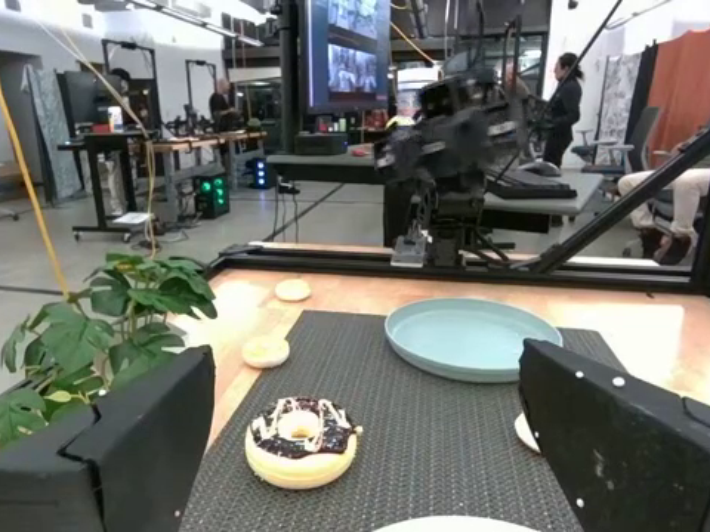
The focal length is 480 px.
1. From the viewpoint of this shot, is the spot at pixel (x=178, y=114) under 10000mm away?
Yes
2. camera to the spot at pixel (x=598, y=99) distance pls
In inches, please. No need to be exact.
It's 179in away.
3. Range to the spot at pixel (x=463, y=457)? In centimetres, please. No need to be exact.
Close to 37cm.
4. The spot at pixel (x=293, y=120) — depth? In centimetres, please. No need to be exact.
Roughly 121cm.
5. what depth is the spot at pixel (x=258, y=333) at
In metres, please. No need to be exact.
Estimated at 0.58m.
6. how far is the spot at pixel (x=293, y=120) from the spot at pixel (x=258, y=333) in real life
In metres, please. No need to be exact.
Roughly 0.78m.
